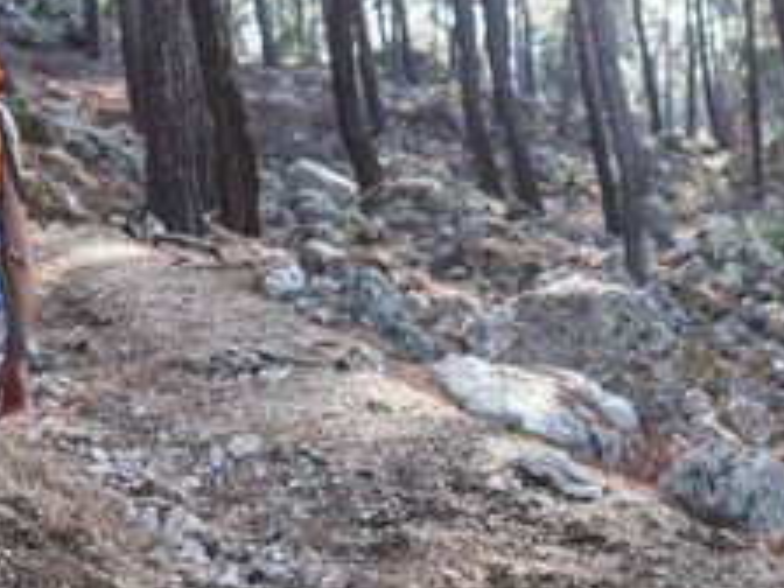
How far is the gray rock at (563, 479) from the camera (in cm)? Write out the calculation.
Edge pixels: (514, 458), (603, 492)
Physical span ≈ 40.3 cm
Span in pixels = sqrt((603 - 514)^2 + (492 - 458)^2) = 95 px
Focal length ≈ 1370 px
Depth = focal length * physical span / span in pixels = 1370 * 40.3 / 95 = 581.2 cm
